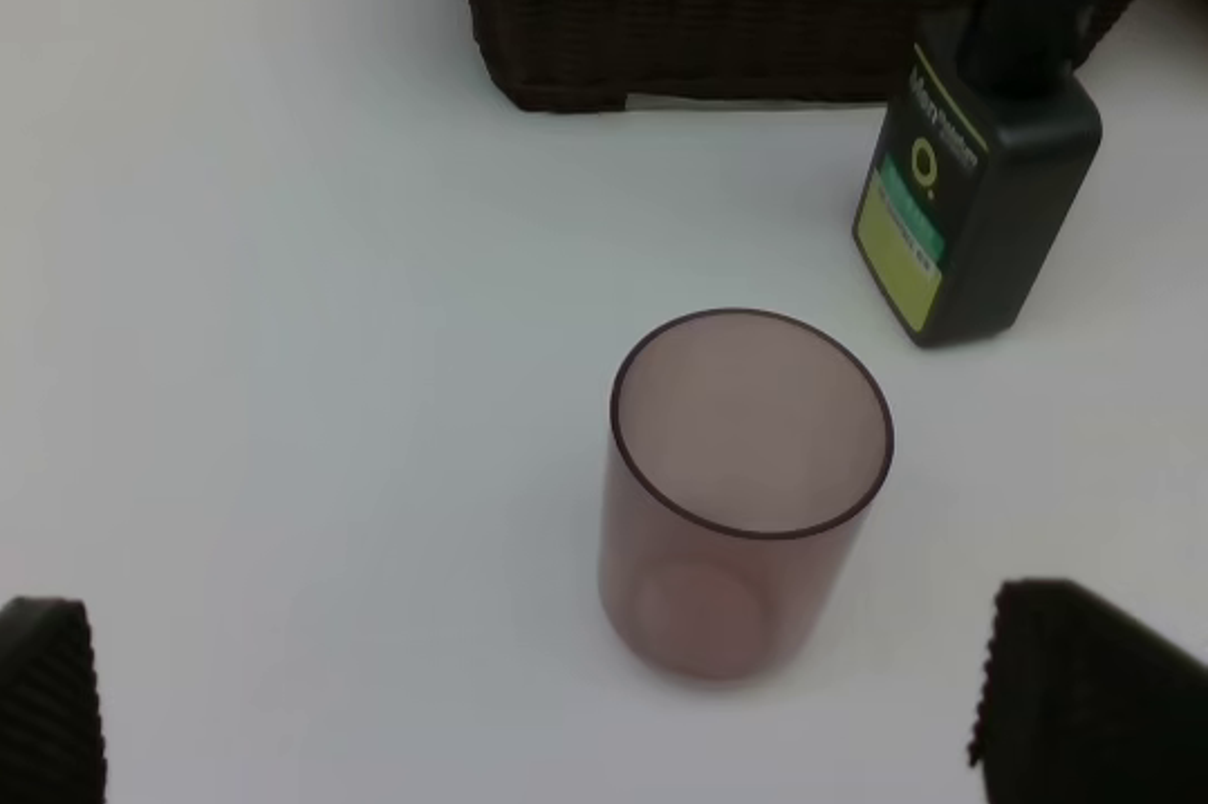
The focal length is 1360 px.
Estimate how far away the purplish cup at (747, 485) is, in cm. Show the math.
Physical size ≈ 10.1 cm
Opposite edges: (733, 680), (760, 312)
Size in pixels = √((760 − 733)² + (680 − 312)²) = 369 px
Distance from the camera = focal length × physical size ÷ size in pixels = 1360 × 10.1 ÷ 369 = 37.2 cm
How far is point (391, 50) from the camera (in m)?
0.56
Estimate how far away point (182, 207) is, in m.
0.50
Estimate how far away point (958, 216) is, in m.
0.42
